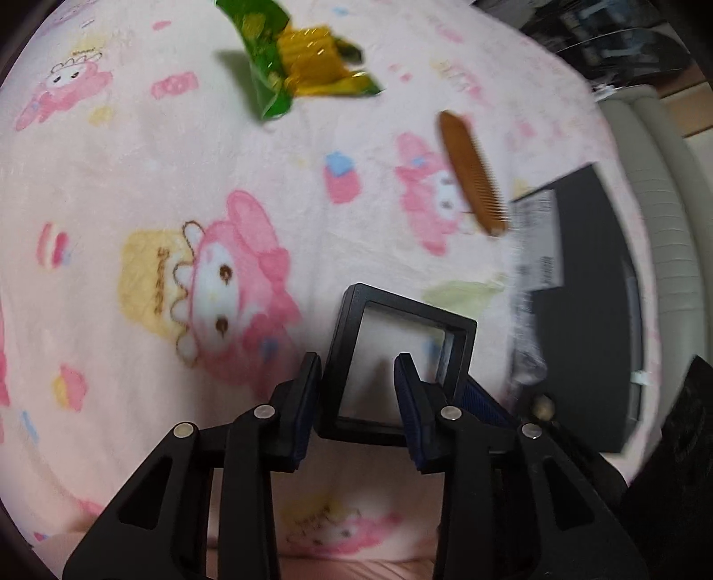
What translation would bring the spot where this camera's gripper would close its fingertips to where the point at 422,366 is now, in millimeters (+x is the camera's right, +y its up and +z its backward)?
(39, -7, -20)

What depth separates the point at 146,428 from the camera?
3.27 inches

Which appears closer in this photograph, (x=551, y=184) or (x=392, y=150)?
(x=392, y=150)

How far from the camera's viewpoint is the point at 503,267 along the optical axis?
197 millimetres

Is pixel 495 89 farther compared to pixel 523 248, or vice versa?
pixel 495 89

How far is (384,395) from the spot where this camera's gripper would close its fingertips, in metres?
0.027

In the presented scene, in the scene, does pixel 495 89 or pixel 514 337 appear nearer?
pixel 514 337

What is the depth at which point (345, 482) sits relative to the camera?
12.8 centimetres

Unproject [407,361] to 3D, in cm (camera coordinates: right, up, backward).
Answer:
(2.2, -2.9, -11.1)

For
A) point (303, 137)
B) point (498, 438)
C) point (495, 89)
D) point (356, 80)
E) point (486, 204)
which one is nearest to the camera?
point (498, 438)

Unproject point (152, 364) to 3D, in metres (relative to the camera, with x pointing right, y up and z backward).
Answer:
(-0.084, -0.030, -0.089)

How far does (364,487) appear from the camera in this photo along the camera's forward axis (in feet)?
0.432

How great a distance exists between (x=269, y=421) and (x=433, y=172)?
7.12 inches

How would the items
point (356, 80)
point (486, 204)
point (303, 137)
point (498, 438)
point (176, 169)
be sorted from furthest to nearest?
point (486, 204), point (356, 80), point (303, 137), point (176, 169), point (498, 438)

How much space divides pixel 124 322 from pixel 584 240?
292mm

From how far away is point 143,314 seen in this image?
90 mm

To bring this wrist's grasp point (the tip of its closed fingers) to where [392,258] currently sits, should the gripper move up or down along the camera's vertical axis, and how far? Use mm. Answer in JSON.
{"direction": "up", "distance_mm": 53}

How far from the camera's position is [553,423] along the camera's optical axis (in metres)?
0.140

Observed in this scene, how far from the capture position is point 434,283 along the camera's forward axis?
16.1 centimetres

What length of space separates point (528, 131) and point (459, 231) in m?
0.318

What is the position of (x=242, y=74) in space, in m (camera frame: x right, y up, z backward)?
(-0.070, 0.137, -0.121)

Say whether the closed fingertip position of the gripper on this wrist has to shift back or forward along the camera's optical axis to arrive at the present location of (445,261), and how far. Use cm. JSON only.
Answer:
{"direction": "forward", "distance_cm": 3.7}

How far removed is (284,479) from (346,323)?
3.43 inches

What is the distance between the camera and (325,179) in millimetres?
139

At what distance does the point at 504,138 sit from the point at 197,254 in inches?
12.90

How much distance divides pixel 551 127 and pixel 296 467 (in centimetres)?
65.7

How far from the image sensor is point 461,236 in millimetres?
178
